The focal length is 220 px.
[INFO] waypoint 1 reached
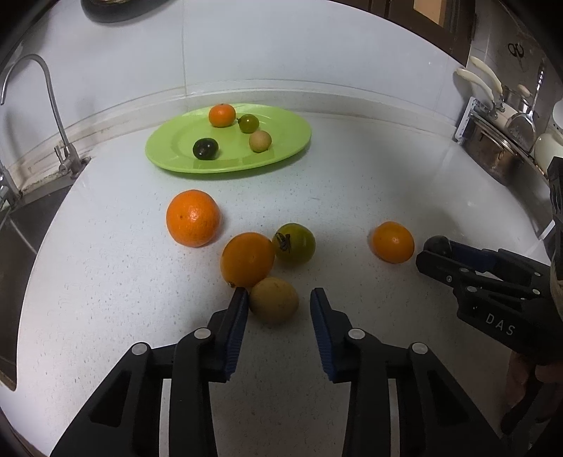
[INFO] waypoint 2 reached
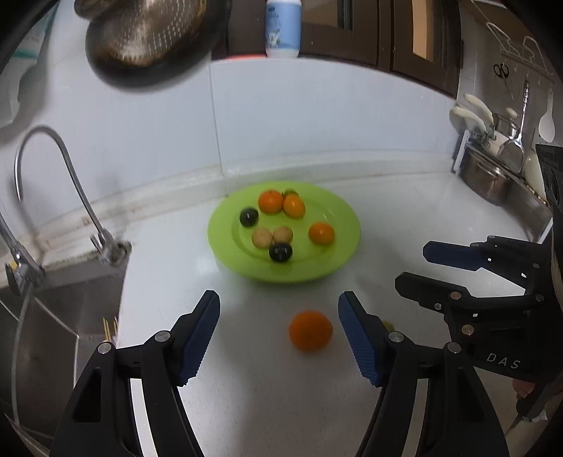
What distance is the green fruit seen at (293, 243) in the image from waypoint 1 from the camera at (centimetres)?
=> 13.6 centimetres.
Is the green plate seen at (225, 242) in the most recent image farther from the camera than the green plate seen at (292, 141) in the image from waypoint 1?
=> Yep.
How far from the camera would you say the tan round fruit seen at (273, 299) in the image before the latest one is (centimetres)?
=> 11.1 centimetres.
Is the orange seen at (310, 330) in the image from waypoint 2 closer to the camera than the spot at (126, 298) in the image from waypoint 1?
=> Nope.
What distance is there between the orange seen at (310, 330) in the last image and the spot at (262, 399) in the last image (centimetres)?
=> 8.1 centimetres.
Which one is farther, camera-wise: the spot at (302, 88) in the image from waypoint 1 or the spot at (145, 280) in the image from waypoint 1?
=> The spot at (302, 88) in the image from waypoint 1.
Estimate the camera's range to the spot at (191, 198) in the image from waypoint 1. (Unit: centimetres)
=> 13.6 centimetres.
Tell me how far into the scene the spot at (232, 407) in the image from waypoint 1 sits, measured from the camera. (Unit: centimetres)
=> 9.0 centimetres.
